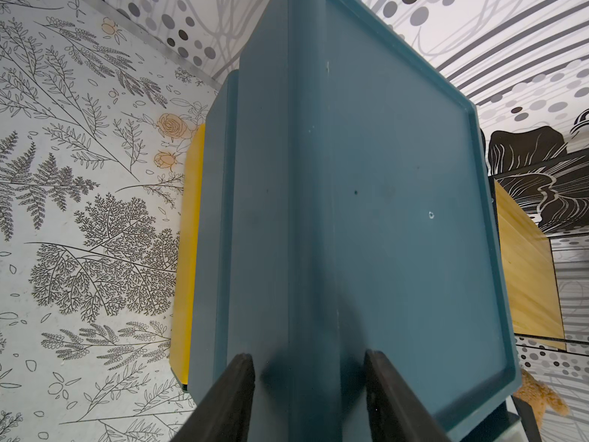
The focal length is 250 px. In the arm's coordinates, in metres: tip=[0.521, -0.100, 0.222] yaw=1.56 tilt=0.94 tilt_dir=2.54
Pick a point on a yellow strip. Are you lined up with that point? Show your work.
Yellow strip: at (181, 317)
Going straight down, the gripper lands at: (304, 362)
Gap right in the picture ≈ -0.011 m
Gap up in the picture ≈ 0.004 m
Picture right, in the arm's axes = (cos(yaw), sin(yaw)) = (cos(1.56), sin(1.56)) = (0.011, 1.000)
Picture up, in the arm's axes = (-sin(yaw), cos(yaw)) = (-1.000, 0.011)
Move = gap right × picture right + gap up × picture up = -0.011 × (0.011, 1.000) + 0.004 × (-1.000, 0.011) = (-0.004, -0.011) m
Target = tip + move = (0.521, -0.100) + (-0.004, -0.011) = (0.517, -0.111) m
Length of the move = √((-0.004)² + (-0.011)²) = 0.012 m
Lined up (within 0.02 m)? 0.012 < 0.02, so yes
